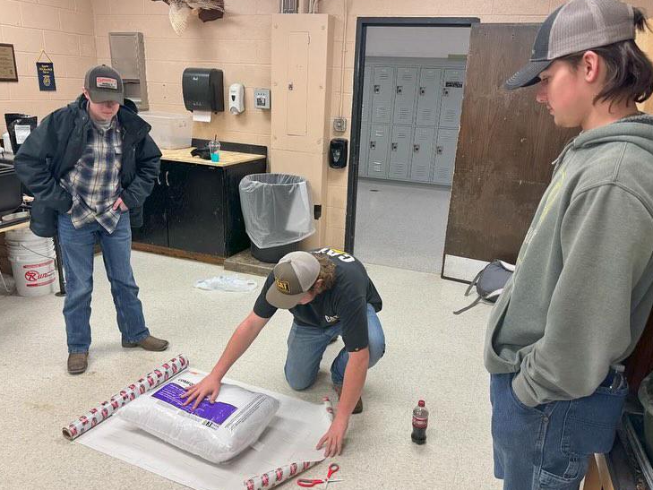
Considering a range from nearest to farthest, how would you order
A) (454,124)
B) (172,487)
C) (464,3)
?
(172,487) → (464,3) → (454,124)

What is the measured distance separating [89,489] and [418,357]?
5.82 feet

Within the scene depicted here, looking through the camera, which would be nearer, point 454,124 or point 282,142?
point 282,142

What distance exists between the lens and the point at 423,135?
7570 millimetres

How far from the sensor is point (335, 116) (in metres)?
4.28

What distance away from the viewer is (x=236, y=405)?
2045 mm

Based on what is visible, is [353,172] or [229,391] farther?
[353,172]

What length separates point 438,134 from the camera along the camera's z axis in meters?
7.48

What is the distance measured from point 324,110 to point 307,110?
14cm

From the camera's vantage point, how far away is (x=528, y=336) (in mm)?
1073

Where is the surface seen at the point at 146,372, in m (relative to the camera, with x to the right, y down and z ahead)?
(-0.94, 0.66, 2.64)

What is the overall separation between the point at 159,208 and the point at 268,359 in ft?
6.82

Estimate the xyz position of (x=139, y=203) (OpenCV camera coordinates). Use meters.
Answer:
(-0.97, -0.21, 2.66)

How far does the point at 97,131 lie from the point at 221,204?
1.70 meters

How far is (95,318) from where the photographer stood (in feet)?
10.5

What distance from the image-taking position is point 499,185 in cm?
383

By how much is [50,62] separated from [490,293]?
13.8 feet

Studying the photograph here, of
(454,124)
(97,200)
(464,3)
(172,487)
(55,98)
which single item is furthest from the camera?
(454,124)

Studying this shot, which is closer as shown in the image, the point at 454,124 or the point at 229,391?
the point at 229,391

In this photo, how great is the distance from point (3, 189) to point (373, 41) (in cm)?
584

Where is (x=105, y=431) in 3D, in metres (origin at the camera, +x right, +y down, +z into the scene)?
(-0.94, 0.79, 2.15)

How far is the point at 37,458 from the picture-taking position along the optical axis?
6.60ft

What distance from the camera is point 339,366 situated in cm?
243
